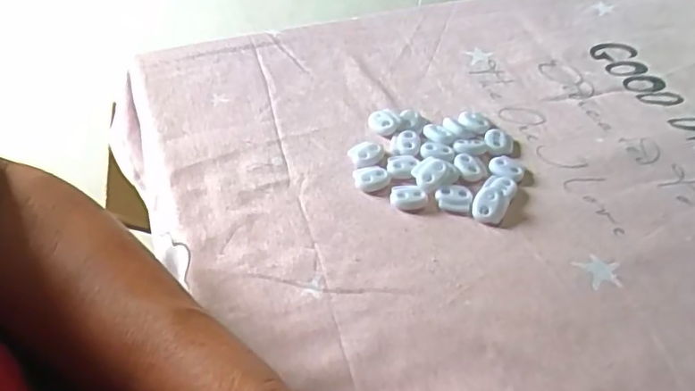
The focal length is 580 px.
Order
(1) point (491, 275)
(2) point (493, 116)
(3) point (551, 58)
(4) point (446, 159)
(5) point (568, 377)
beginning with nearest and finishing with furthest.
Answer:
(5) point (568, 377)
(1) point (491, 275)
(4) point (446, 159)
(2) point (493, 116)
(3) point (551, 58)

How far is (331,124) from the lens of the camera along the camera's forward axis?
1.278 ft

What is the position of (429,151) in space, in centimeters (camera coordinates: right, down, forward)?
(5.2, -2.8, 37.0)

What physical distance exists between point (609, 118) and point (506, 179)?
116 mm

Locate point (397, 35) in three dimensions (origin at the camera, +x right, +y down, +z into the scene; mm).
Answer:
(41, -129, 468)

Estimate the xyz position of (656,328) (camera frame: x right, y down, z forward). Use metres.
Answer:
(0.157, 0.068, 0.296)

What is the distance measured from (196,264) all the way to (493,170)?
0.614 feet

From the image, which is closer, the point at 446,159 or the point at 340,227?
the point at 340,227

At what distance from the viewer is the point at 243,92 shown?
0.407 meters

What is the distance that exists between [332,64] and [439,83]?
82mm

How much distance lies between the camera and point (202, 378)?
0.592 feet

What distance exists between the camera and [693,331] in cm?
29.6

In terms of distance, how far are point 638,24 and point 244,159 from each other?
1.227 feet

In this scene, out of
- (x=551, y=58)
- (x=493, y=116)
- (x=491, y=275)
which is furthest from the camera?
(x=551, y=58)

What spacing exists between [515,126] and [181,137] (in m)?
0.224

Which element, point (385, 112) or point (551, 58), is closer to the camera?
point (385, 112)

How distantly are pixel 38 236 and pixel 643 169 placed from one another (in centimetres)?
34.9

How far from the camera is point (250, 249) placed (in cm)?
31.5

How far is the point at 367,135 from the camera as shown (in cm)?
38.3

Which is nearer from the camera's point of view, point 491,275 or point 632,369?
point 632,369

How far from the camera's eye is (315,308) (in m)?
0.291

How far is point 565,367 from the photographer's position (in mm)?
277

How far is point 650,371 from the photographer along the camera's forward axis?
279mm
